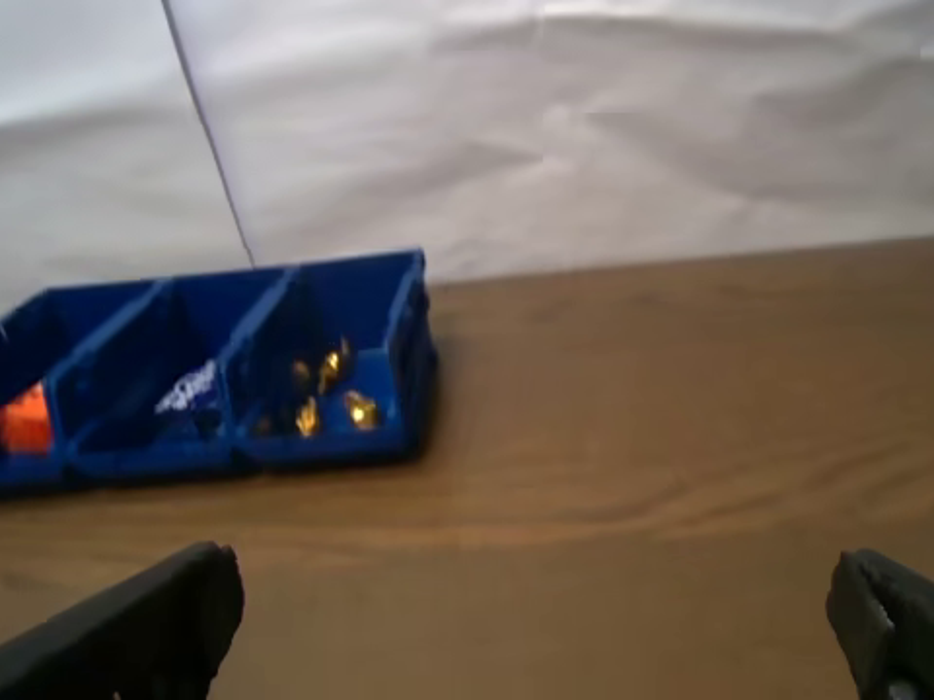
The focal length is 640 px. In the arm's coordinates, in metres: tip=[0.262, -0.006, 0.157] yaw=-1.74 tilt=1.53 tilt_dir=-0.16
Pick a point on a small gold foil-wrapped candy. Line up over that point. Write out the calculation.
Small gold foil-wrapped candy: pixel (360, 407)
Going straight down, the gripper lands: below the picture
Error right in the picture ≈ -0.143 m
Error up in the picture ≈ 0.274 m
Picture right, in the arm's axes = (cos(yaw), sin(yaw)) = (cos(-1.74), sin(-1.74)) = (-0.168, -0.986)
Picture up, in the arm's axes = (-sin(yaw), cos(yaw)) = (0.986, -0.168)
Move = error right × picture right + error up × picture up = -0.143 × (-0.168, -0.986) + 0.274 × (0.986, -0.168) = (0.294, 0.095) m
Goal = tip + move = (0.262, -0.006) + (0.294, 0.095) = (0.556, 0.089) m
Length of the move = √(0.294² + 0.095²) = 0.309 m
Lined up to begin with (within 0.02 m)? 0.309 ≥ 0.02, so no
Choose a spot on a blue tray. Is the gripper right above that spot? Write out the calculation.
Blue tray: pixel (106, 341)
Going straight down, the gripper lands: below the picture
Error right in the picture ≈ -0.292 m
Error up in the picture ≈ 0.273 m
Picture right, in the arm's axes = (cos(yaw), sin(yaw)) = (cos(-1.74), sin(-1.74)) = (-0.168, -0.986)
Picture up, in the arm's axes = (-sin(yaw), cos(yaw)) = (0.986, -0.168)
Move = error right × picture right + error up × picture up = -0.292 × (-0.168, -0.986) + 0.273 × (0.986, -0.168) = (0.318, 0.242) m
Goal = tip + move = (0.262, -0.006) + (0.318, 0.242) = (0.580, 0.236) m
Length of the move = √(0.318² + 0.242²) = 0.400 m
Lined up (within 0.02 m)? 0.400 ≥ 0.02, so no
